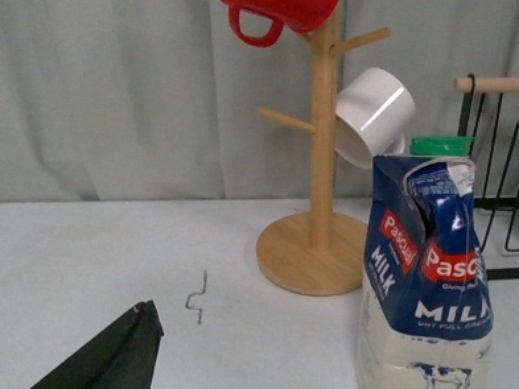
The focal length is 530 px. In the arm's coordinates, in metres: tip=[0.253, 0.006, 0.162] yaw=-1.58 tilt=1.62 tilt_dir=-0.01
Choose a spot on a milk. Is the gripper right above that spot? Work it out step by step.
Milk: pixel (424, 307)
Going straight down, the gripper lands: below the picture
Gap right in the picture ≈ 0.053 m
Gap up in the picture ≈ 0.141 m
Picture right, in the arm's axes = (cos(yaw), sin(yaw)) = (cos(-1.58), sin(-1.58)) = (-0.009, -1.000)
Picture up, in the arm's axes = (-sin(yaw), cos(yaw)) = (1.000, -0.009)
Move = gap right × picture right + gap up × picture up = 0.053 × (-0.009, -1.000) + 0.141 × (1.000, -0.009) = (0.141, -0.054) m
Target = tip + move = (0.253, 0.006) + (0.141, -0.054) = (0.394, -0.048) m
Distance to move = √(0.141² + (-0.054)²) = 0.151 m
Lined up (within 0.02 m)? 0.151 ≥ 0.02, so no
